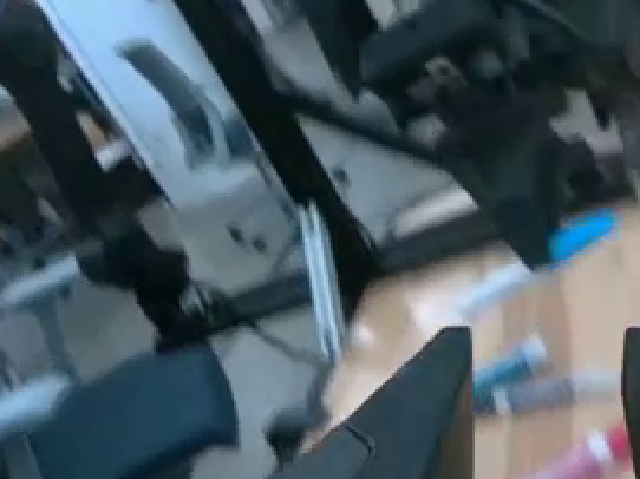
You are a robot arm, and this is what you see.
> Nearer to camera: the spot at (563, 43), or the spot at (610, 317)?
the spot at (563, 43)
> Give me the depth of the spot at (601, 468).
435 millimeters
> From the camera's point of view, how much farther is the spot at (164, 440) than the spot at (598, 289)?
826 millimeters
> Find the depth of the spot at (430, 31).
329 millimeters
> Work out how far the spot at (610, 317) is from the spot at (563, 43).
263 millimeters
> Is the spot at (213, 435) at less than 2000 millimeters from the camera?
yes
